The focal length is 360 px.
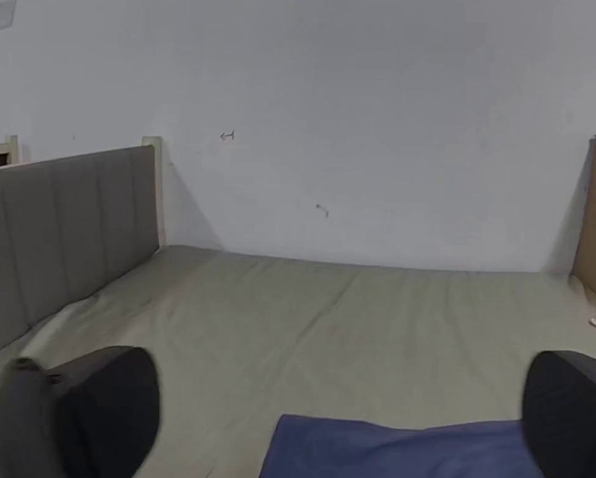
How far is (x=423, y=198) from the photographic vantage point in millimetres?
1082

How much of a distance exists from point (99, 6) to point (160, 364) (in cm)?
133.3

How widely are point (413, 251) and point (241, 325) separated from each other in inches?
24.88

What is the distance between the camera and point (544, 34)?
2.697 ft

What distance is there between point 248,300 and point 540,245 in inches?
38.56

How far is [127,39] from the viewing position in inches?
43.65

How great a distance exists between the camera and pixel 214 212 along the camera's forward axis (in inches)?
48.87

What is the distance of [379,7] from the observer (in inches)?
36.11

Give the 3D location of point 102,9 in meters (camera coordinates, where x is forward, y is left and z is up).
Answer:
(1.090, 0.812, 0.856)

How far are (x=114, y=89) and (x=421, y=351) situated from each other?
52.38 inches

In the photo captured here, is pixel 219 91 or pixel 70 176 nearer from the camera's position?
pixel 70 176

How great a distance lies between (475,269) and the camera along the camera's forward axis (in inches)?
44.06

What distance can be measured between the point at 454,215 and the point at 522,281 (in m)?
0.316

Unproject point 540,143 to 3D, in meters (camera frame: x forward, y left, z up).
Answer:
(0.943, -0.783, 0.291)

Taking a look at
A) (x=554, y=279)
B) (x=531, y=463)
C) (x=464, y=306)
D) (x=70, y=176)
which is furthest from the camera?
(x=554, y=279)

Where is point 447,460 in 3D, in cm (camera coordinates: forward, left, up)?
(42.0, -19.6, -32.3)

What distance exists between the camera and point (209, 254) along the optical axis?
1213mm

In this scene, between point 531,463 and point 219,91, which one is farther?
point 219,91

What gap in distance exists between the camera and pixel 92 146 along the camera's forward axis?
1270mm

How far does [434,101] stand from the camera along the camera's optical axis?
0.979 metres

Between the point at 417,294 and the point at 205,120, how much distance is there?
870 millimetres

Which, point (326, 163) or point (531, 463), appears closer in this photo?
point (531, 463)

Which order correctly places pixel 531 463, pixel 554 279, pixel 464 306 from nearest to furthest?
pixel 531 463, pixel 464 306, pixel 554 279
